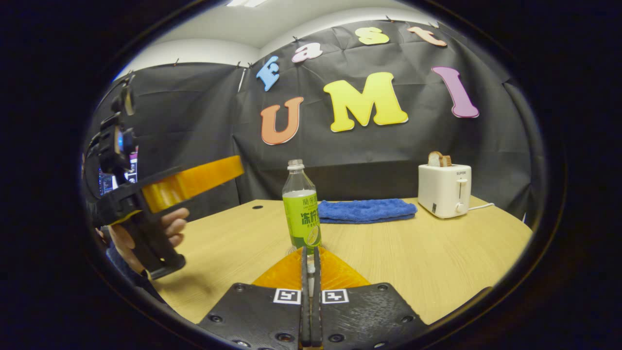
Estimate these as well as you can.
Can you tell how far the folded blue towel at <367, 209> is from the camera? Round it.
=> 46 cm
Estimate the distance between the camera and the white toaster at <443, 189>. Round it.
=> 29 cm
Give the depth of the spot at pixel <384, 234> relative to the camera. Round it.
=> 32 cm
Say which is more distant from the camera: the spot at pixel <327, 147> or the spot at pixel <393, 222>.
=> The spot at pixel <327, 147>
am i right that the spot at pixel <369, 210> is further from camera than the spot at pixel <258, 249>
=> Yes
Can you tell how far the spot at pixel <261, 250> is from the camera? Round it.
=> 30 cm
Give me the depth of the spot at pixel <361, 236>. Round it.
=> 33 cm
